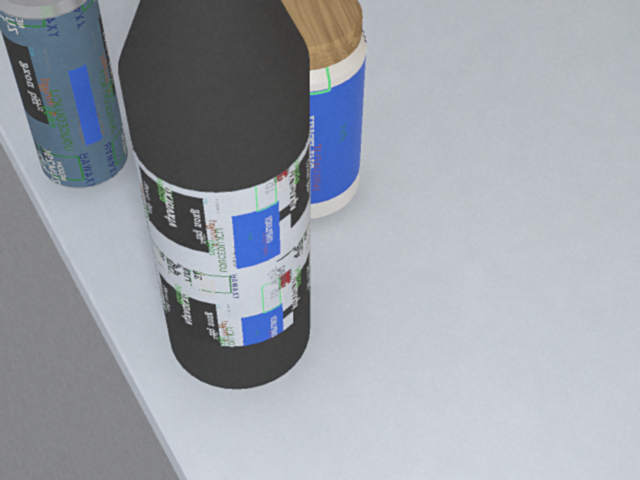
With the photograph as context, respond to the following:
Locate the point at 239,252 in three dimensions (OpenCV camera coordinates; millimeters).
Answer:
(-35, 5, 430)

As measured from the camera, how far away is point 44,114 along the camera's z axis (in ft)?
1.818

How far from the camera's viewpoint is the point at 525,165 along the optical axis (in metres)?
0.619

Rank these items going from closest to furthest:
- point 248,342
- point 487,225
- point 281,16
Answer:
point 281,16 → point 248,342 → point 487,225

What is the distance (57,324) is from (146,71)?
4.010ft

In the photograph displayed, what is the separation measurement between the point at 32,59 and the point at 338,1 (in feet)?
0.534

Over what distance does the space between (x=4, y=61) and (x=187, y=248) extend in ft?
1.045

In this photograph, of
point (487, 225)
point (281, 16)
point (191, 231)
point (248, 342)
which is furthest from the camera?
point (487, 225)

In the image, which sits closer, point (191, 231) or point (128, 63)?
point (128, 63)

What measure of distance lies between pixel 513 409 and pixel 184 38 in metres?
0.264

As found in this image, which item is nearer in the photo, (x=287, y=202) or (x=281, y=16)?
(x=281, y=16)

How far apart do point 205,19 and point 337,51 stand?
0.152 metres

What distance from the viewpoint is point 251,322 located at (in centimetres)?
47.1

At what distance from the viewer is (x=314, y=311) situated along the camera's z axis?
0.547 m

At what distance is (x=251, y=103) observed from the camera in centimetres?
37.2

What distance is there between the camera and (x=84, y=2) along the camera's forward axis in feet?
1.679

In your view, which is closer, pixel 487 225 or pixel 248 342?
pixel 248 342

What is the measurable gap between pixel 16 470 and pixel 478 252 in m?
0.997

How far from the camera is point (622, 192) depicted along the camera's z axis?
0.605 metres

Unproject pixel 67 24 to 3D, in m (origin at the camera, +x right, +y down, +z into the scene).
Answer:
(-0.129, -0.110, 0.511)

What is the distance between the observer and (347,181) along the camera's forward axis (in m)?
0.575

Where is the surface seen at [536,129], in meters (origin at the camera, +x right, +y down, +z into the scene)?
(0.139, -0.071, 0.640)

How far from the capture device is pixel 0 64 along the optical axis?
677 mm
